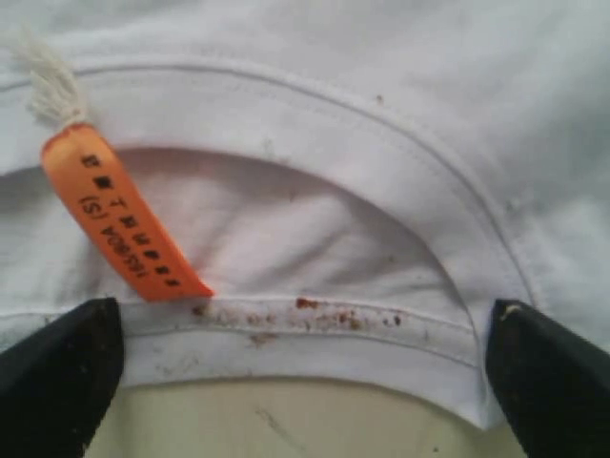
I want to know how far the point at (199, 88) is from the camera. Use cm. Around 10.6 cm
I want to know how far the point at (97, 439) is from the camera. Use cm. Around 13.2 cm
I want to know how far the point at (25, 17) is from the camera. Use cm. Around 10.2 cm
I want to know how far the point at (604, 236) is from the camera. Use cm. Around 12.0 cm
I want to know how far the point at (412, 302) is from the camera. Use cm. Around 12.4 cm
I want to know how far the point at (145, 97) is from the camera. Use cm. Around 10.6 cm
